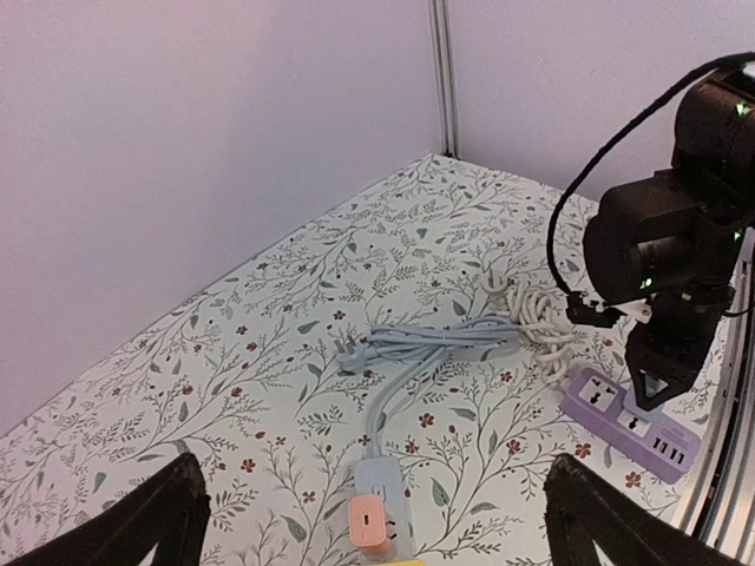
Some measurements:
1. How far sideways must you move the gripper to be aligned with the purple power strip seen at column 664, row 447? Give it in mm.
278 mm right
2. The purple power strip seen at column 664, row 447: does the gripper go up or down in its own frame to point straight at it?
down
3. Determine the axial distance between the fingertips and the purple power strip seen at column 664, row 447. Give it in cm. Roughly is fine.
14 cm
